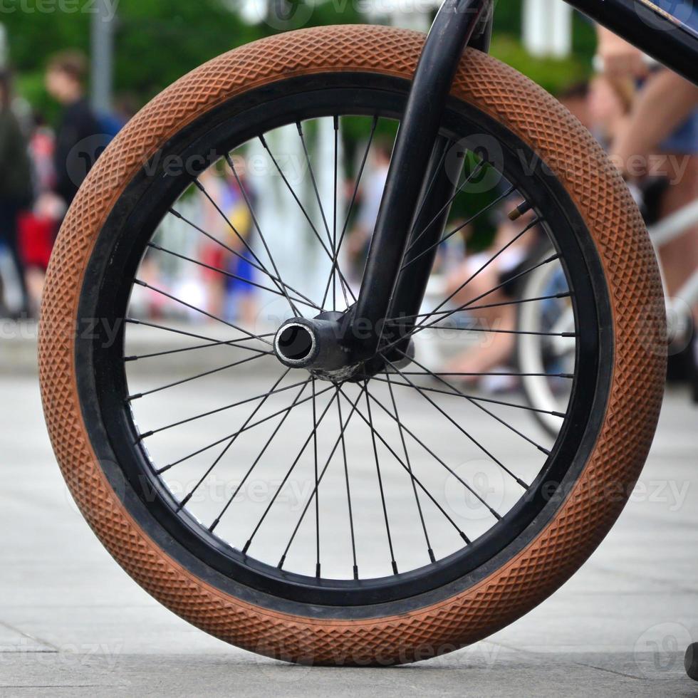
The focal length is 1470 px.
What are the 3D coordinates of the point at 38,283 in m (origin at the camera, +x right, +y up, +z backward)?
(-2.76, 0.58, -13.04)

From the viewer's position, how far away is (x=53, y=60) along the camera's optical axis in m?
11.0

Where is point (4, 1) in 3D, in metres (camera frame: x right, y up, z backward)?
(-7.85, 7.93, -33.41)

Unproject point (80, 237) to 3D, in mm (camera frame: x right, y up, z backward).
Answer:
(-481, 200, -2629)

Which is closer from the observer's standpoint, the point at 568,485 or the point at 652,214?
the point at 568,485

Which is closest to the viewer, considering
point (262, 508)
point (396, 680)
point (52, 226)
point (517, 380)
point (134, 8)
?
point (396, 680)

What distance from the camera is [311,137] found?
1600 centimetres

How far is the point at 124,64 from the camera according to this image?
43.7m

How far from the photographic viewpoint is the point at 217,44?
1612 inches

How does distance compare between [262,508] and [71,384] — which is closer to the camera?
[71,384]

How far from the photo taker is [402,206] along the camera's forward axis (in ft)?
8.46

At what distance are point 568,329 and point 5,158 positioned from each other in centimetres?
672

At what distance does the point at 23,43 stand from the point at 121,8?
4.10 meters

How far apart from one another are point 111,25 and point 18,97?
54.3ft

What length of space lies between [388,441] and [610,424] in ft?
12.6

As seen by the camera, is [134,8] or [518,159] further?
[134,8]

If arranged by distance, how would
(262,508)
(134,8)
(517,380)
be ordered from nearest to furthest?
(262,508) < (517,380) < (134,8)

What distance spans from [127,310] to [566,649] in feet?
3.48

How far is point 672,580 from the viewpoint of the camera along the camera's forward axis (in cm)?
354

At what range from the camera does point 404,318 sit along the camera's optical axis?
2770 mm

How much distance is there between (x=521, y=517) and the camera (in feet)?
8.29

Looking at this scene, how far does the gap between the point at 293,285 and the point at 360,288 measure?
12.0 meters

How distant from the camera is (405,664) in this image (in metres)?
2.61
